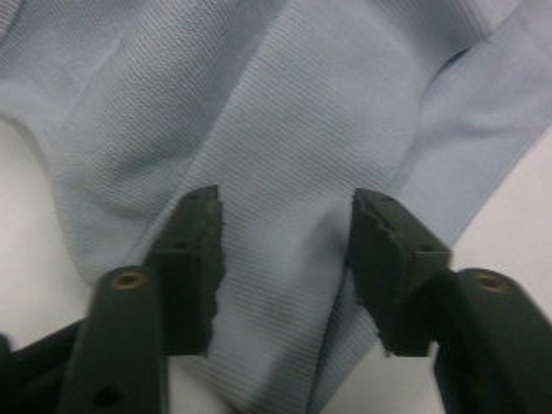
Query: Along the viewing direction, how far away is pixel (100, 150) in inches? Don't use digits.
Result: Three inches
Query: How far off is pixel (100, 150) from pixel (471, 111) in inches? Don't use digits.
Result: Four inches
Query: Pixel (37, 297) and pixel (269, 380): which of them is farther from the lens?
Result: Pixel (37, 297)
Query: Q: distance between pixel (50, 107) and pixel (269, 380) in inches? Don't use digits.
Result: Three inches
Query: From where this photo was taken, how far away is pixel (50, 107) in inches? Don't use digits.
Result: Four inches
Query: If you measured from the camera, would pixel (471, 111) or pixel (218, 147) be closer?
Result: Pixel (218, 147)
